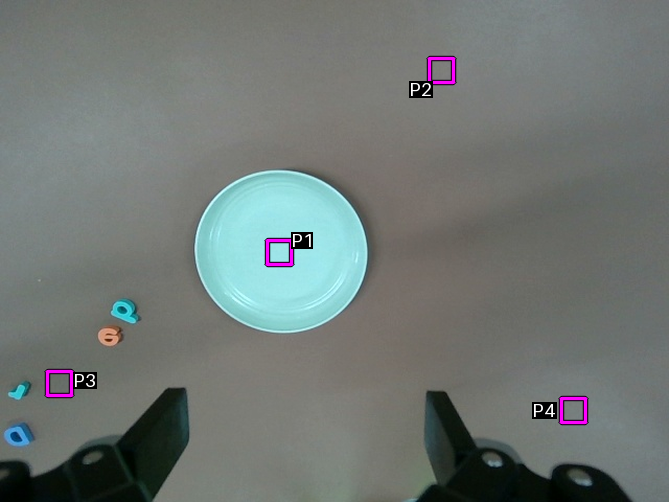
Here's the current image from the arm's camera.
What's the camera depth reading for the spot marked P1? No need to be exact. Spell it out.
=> forty-nine centimetres
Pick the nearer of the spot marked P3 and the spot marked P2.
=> the spot marked P2
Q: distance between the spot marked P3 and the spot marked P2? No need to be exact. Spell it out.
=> sixty-two centimetres
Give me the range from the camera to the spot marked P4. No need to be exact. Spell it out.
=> fifty-eight centimetres
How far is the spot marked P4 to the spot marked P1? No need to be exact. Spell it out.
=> forty-eight centimetres
